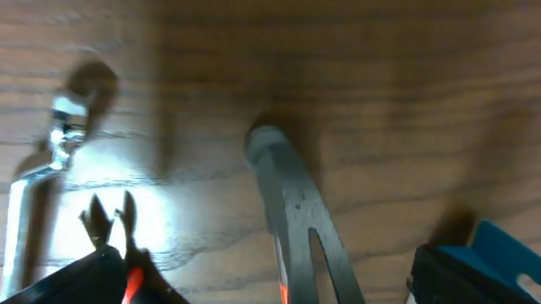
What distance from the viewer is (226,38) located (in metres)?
0.105

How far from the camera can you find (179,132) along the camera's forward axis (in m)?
0.113

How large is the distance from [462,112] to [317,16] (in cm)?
6.6

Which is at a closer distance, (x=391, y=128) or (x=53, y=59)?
(x=53, y=59)

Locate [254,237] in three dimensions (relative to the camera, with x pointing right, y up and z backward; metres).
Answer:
(-0.007, -0.034, -0.131)

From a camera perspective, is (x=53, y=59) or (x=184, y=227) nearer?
(x=53, y=59)

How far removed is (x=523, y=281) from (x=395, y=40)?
0.320ft

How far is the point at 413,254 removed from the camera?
0.144 metres

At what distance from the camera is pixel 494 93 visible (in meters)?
0.125

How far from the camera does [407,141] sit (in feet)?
0.414

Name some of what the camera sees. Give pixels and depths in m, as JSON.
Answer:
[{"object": "pliers", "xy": [129, 215], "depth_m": 0.120}, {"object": "wrench", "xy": [45, 168], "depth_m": 0.096}]

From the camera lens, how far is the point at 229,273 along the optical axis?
13.5 cm

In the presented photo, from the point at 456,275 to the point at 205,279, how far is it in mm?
93

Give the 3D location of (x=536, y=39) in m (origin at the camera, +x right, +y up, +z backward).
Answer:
(0.095, 0.040, -0.120)

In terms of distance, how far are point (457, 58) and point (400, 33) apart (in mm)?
24

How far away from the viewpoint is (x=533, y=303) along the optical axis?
6.2cm

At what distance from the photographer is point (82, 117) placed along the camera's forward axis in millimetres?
97
